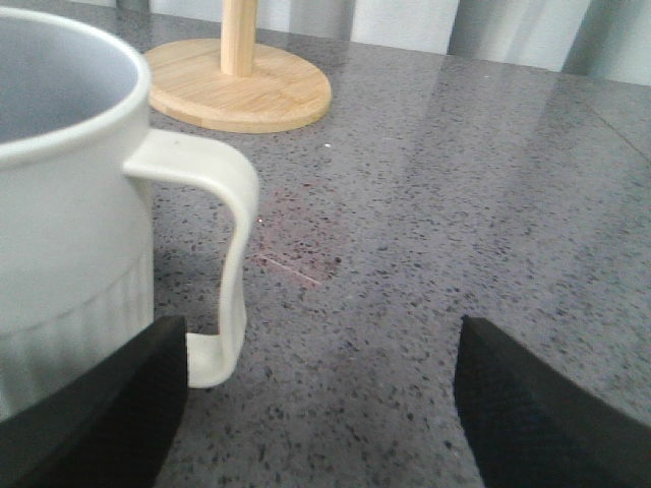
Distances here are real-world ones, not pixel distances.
The vector from the point at (491,215) to the point at (167,444) has a length of 8.5 inches.
The point at (491,215) sits 10.7 inches from the camera.
From the lens, the point at (574,332) is about 8.3 inches away.
Comparing the point at (350,360) with the point at (250,160), the object at greater depth is the point at (250,160).
In the real scene, the point at (146,385) and the point at (250,160) are separated by 7.9 inches, point to point.
